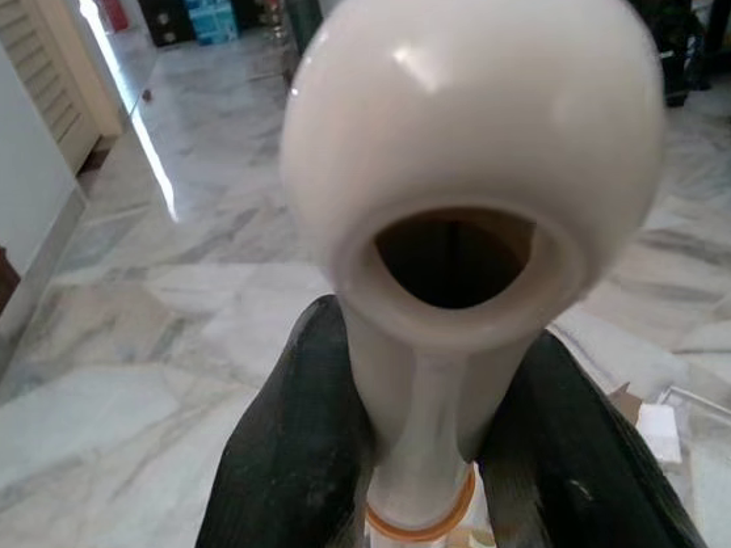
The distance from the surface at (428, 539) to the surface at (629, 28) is 4 in.
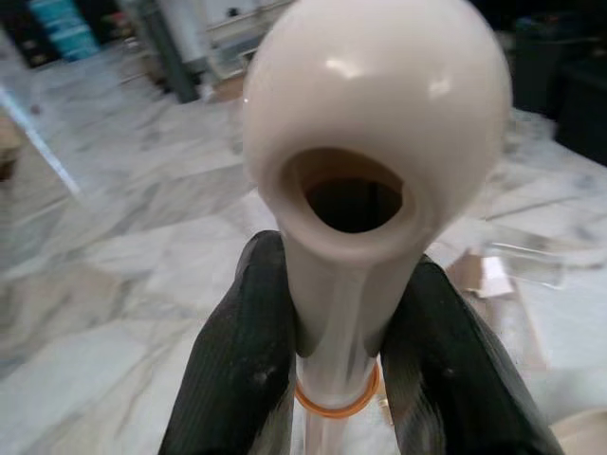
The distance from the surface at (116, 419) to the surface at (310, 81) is 40 in.
